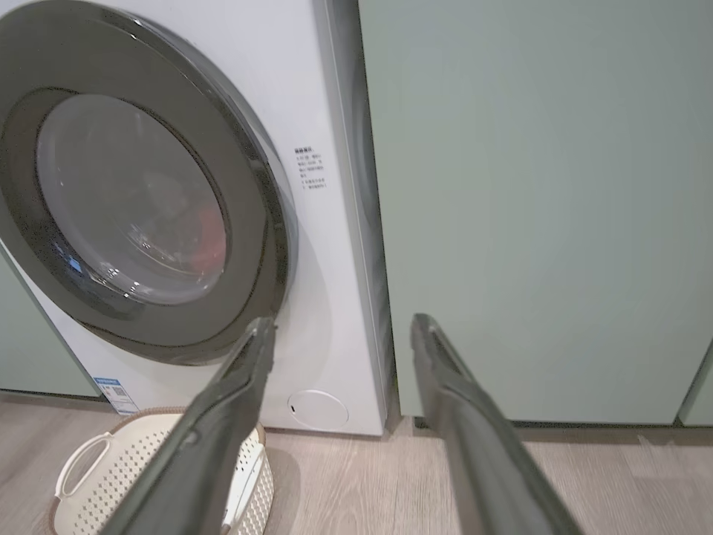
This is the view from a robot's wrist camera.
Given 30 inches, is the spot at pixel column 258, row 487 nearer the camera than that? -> yes
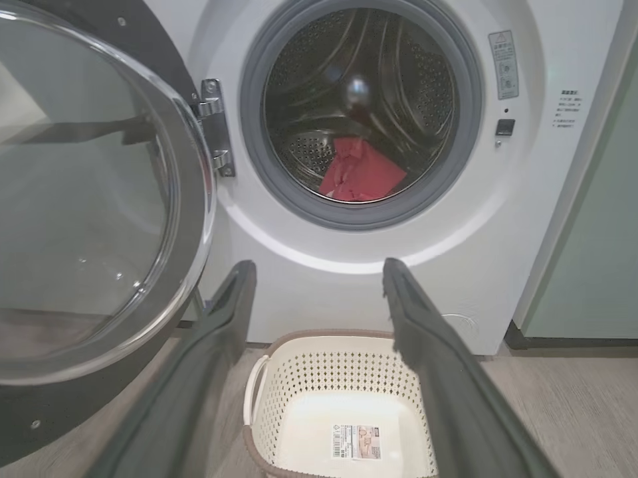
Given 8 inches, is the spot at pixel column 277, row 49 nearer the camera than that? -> no
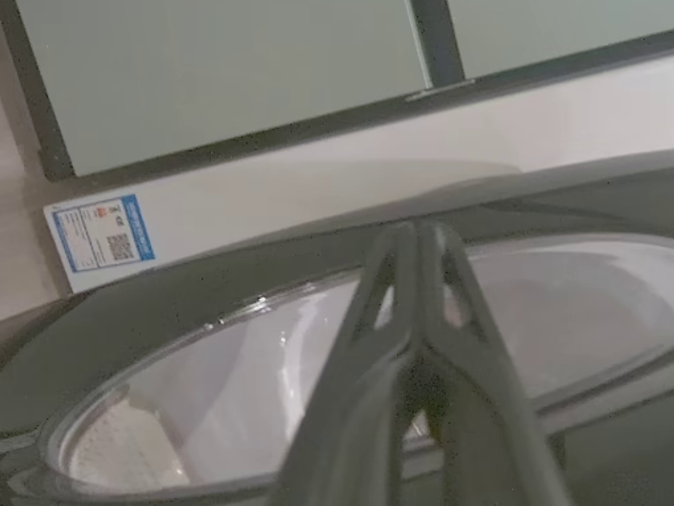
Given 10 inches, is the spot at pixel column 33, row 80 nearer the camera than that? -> no
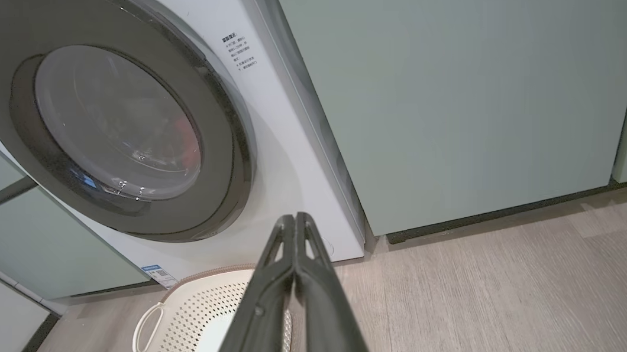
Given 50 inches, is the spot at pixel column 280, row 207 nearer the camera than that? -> yes
